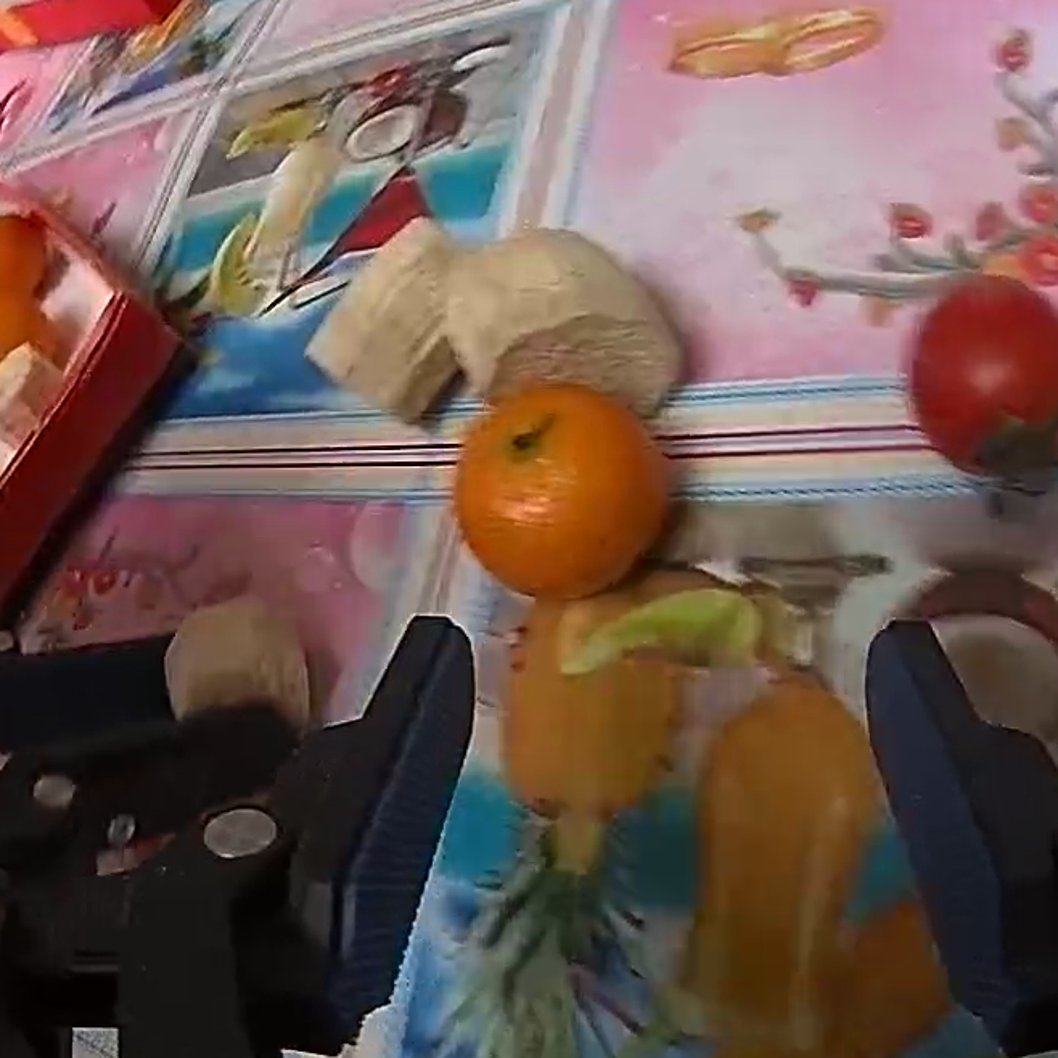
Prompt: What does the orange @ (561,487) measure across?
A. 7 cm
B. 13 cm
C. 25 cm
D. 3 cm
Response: D. 3 cm

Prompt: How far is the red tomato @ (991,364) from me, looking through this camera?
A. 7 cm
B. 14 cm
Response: B. 14 cm

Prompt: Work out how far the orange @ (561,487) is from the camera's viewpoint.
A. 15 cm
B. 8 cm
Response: A. 15 cm

